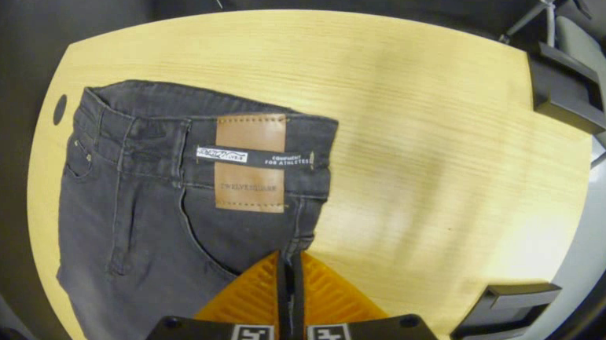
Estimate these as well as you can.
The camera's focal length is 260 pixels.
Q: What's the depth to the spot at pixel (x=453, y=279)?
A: It's about 0.13 meters away.
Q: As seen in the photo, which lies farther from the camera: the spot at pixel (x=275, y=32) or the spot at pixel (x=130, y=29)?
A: I think the spot at pixel (x=130, y=29).
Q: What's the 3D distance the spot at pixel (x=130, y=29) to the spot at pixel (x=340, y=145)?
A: My estimate is 0.30 meters.
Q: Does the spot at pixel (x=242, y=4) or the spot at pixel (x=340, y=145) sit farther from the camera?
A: I'd go with the spot at pixel (x=242, y=4).
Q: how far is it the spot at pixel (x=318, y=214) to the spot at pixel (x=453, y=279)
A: Estimated: 0.10 meters.
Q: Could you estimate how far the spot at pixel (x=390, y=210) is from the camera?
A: 0.14 meters, roughly.
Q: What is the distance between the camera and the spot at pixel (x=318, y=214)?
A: 0.15 meters from the camera.
